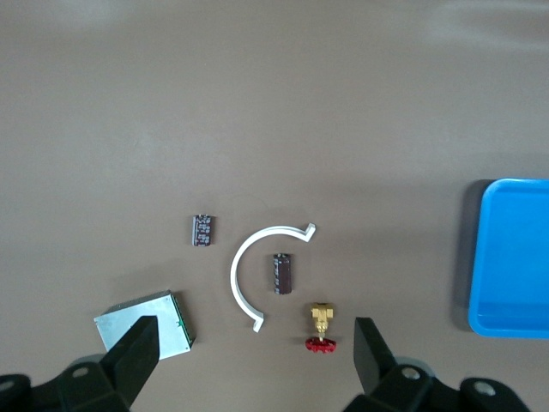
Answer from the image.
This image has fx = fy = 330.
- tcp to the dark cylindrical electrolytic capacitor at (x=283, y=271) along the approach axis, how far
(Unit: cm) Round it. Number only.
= 36
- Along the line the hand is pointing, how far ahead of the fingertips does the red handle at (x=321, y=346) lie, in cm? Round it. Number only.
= 36
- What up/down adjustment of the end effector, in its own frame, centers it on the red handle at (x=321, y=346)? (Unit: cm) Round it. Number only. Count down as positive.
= 19
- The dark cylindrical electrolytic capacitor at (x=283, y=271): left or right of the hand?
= right
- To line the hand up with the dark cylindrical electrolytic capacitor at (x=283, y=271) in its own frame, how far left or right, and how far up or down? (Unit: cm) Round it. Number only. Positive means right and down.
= [2, 7]
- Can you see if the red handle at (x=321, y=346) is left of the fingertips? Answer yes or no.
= no
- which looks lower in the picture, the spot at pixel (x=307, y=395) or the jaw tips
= the spot at pixel (x=307, y=395)
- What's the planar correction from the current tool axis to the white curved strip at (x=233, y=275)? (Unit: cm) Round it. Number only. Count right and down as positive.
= [-6, 8]
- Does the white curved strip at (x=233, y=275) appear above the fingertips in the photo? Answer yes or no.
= yes
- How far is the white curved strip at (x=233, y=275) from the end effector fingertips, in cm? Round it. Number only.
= 38
